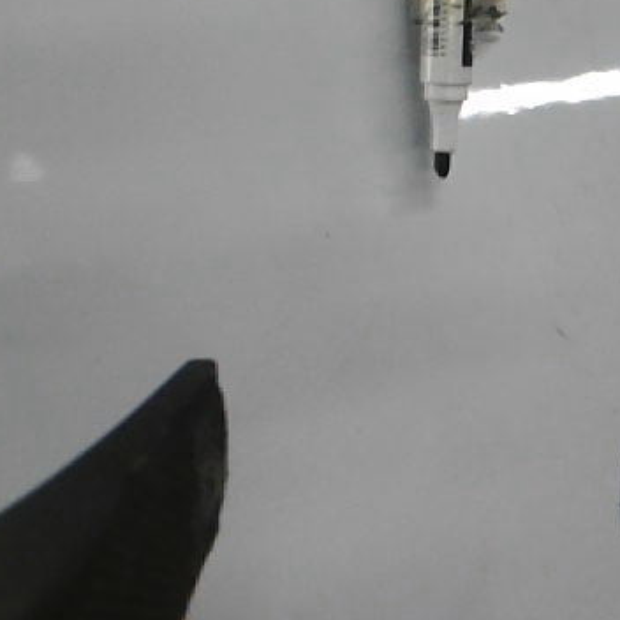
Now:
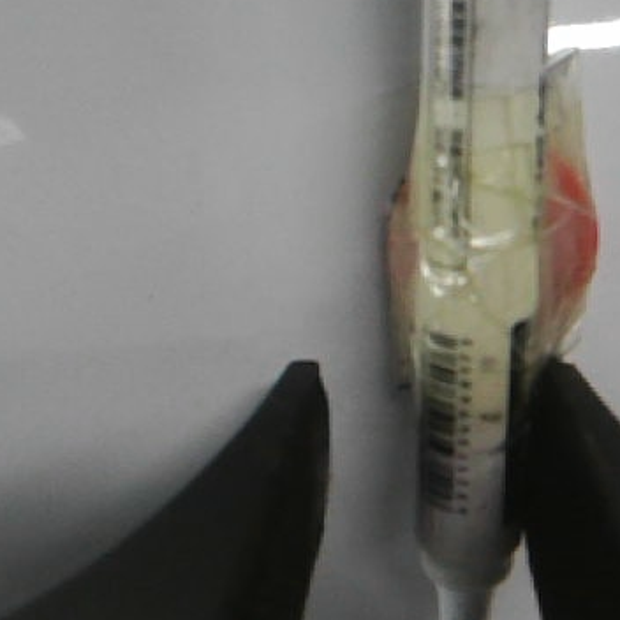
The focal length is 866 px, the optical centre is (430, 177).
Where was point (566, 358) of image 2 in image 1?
[488, 38]
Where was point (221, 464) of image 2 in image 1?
on the gripper
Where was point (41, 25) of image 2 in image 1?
out of view
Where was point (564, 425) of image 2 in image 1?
on the gripper
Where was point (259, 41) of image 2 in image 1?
out of view
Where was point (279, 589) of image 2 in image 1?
on the gripper
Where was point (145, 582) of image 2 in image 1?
on the gripper
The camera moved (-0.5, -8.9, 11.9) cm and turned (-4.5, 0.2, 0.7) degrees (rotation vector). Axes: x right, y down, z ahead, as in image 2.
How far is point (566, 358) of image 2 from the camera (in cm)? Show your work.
Same point in image 1: (488, 38)
Lens distortion: small
Corrected for the turn = (488, 38) rotated by (4.5, -0.2, -0.7) degrees = (484, -33)
Parallax in y = -33 - 358 = -391 px
Pixels from centre = -33 - 177 = -210 px
Depth = (focal length · move down - pixels from centre · move ahead) / parallax = (866 · (-8.9) - (-210) · 11.9) / (-391) = (-7707.4 - (-2499)) / (-391) = -5208.4 / (-391) = 13.3 cm
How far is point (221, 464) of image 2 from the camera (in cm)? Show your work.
Same point in image 1: it moves with the camera, so can't triangulate
Estimated depth ≈ 8.7 cm
